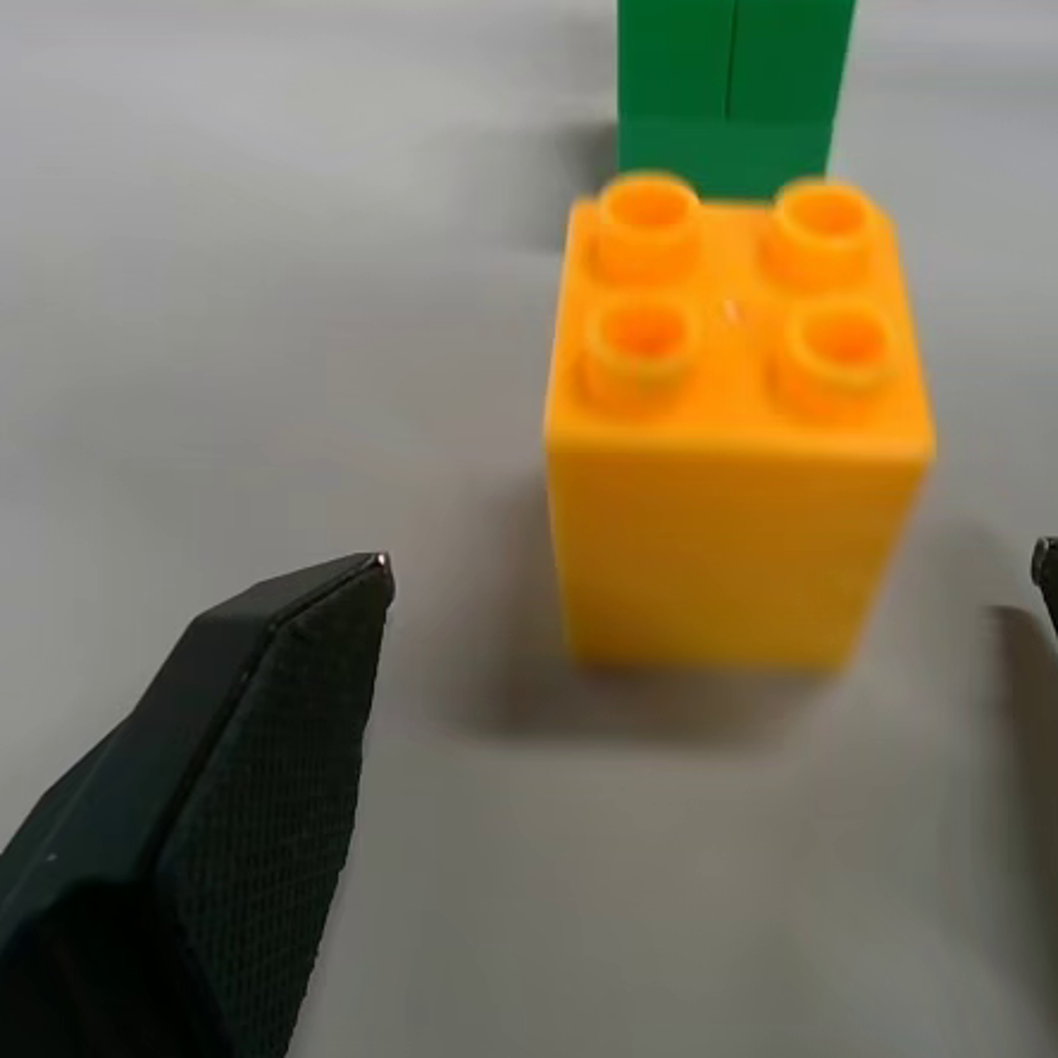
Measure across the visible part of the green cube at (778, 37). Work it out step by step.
Actual span: about 1.5 cm
Endpoints: (735, 34), (847, 43)
Span in the image = sqrt((847 - 735)^2 + (43 - 34)^2) = 112 px
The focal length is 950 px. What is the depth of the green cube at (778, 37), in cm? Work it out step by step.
Depth = focal length * actual span / span in the image = 950 * 1.5 / 112 = 12.7 cm
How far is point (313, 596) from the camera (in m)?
0.082
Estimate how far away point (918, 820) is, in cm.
8.8
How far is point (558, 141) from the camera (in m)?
0.150
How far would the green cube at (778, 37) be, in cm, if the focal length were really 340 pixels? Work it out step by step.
Depth = focal length * actual span / span in the image = 340 * 1.5 / 112 = 4.6 cm
